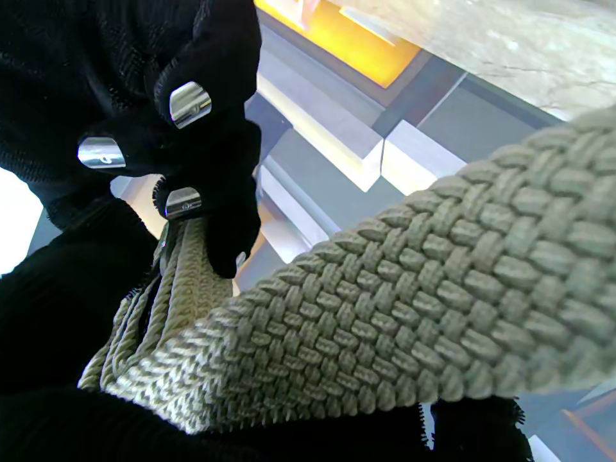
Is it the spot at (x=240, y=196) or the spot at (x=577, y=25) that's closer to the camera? spot at (x=240, y=196)
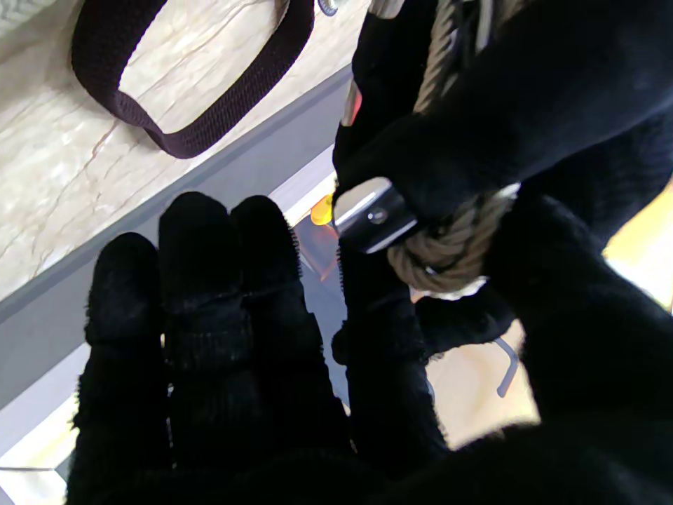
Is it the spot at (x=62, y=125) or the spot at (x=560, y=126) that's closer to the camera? spot at (x=560, y=126)
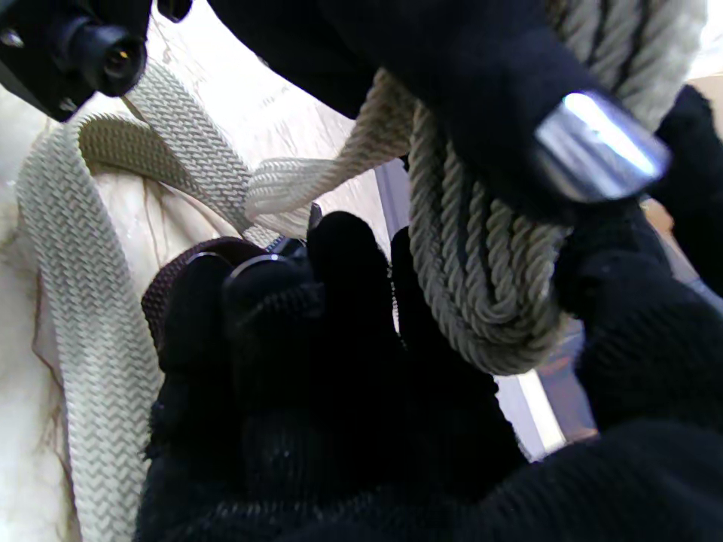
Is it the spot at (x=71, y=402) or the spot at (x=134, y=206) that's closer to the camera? spot at (x=71, y=402)
